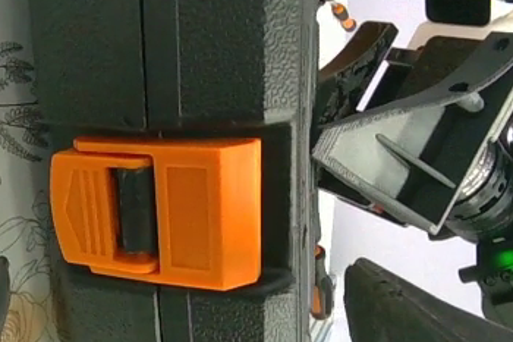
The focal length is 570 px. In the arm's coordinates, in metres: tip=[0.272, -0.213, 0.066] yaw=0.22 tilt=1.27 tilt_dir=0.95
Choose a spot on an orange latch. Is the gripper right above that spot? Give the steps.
Orange latch: at (208, 181)
Where the gripper would land: (174, 268)
Gap right in the picture ≈ -0.008 m, ignoring height (the point only appears right of the landing spot because of the viewpoint)
Gap up in the picture ≈ 0.025 m
Picture right, in the arm's axes = (cos(yaw), sin(yaw)) = (cos(0.22), sin(0.22)) = (0.976, 0.218)
Picture up, in the arm's axes = (-sin(yaw), cos(yaw)) = (-0.218, 0.976)
Move = gap right * picture right + gap up * picture up = -0.008 * (0.976, 0.218) + 0.025 * (-0.218, 0.976) = (-0.013, 0.023) m
New position = tip + move = (0.272, -0.213) + (-0.013, 0.023) = (0.259, -0.190) m
Distance to move = sqrt((-0.013)^2 + 0.023^2) = 0.026 m
Lined up (within 0.02 m)? 0.026 >= 0.02, so no
